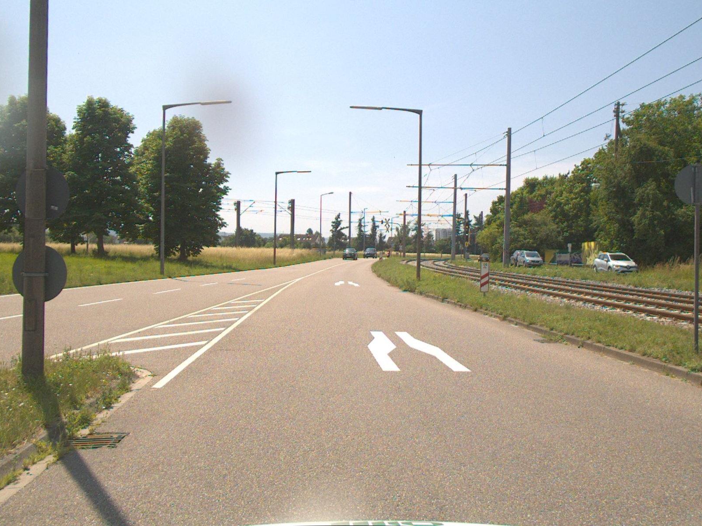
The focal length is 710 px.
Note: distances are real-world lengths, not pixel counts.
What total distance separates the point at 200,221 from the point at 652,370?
4615cm

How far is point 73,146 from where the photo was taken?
4793 centimetres

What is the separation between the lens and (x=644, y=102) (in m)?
54.9

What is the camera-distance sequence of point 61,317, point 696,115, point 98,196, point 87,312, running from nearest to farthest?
point 61,317 < point 87,312 < point 98,196 < point 696,115

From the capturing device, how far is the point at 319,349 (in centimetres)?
1172

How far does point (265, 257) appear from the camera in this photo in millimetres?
69853

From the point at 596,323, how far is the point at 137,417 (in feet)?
33.1

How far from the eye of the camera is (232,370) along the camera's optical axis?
9542 mm

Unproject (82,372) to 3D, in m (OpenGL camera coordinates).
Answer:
(-2.99, -1.16, -7.90)

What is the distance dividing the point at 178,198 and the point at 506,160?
24.5 meters

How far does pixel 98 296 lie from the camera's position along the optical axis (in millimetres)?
22415

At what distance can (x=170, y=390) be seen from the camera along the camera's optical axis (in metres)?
8.08

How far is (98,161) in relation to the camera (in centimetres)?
4871

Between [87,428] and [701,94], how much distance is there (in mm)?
60916

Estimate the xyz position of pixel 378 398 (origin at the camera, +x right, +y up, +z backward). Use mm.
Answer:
(300, -1426, -7833)

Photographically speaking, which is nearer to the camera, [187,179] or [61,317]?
[61,317]

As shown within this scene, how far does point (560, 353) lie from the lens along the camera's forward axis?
466 inches

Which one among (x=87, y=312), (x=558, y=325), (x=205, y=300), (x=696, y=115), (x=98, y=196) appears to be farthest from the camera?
(x=696, y=115)

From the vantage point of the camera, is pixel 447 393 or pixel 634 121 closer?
pixel 447 393

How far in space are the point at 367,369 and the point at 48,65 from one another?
5.36 metres

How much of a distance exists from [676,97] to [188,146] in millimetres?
36965

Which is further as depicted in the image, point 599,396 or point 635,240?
point 635,240

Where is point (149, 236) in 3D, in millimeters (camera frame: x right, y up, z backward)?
(-15321, 1892, -53765)
